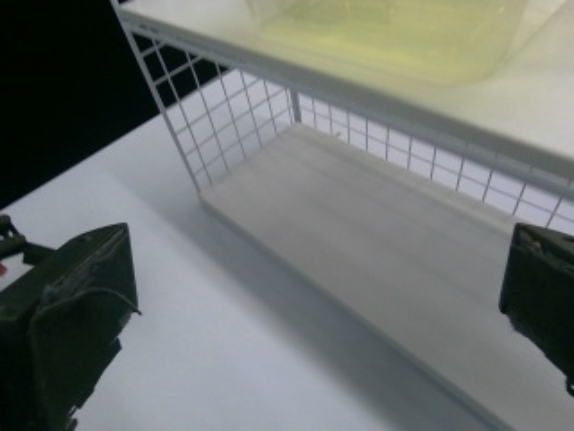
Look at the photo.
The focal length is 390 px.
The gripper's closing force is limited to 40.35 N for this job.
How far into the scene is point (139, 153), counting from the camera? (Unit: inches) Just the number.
19.9

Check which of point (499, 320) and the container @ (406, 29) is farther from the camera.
point (499, 320)

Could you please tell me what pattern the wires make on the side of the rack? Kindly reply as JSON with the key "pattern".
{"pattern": "grid"}

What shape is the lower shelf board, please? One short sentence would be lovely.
The lower shelf board is a long, flat rectangle.

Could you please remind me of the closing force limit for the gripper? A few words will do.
40.35 N

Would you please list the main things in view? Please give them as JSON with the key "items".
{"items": ["shelf rack", "translucent yellowish container", "white surface", "dark gripper fingers"]}

